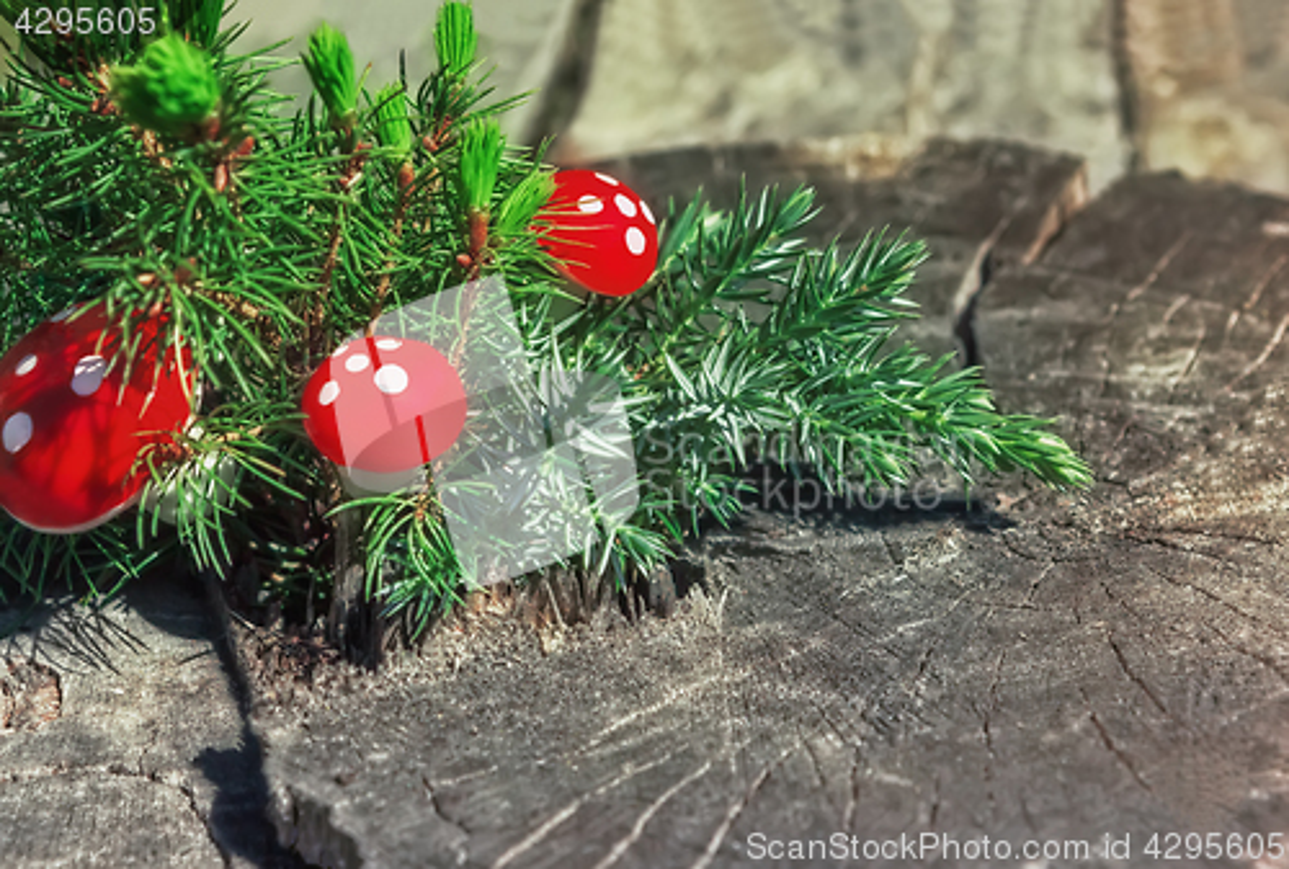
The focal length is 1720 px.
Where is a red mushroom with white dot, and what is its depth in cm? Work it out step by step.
Location: (385, 406)
Endpoints: (305, 411), (465, 398)
Apparent size = sqrt((465 - 305)**2 + (411 - 398)**2) = 161 px
Real size ~ 3.0 cm
Depth = focal length * real size / apparent size = 1720 * 3.0 / 161 = 32.0 cm
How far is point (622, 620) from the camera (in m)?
0.366
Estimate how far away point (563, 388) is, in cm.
34.6
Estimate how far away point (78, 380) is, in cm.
32.7
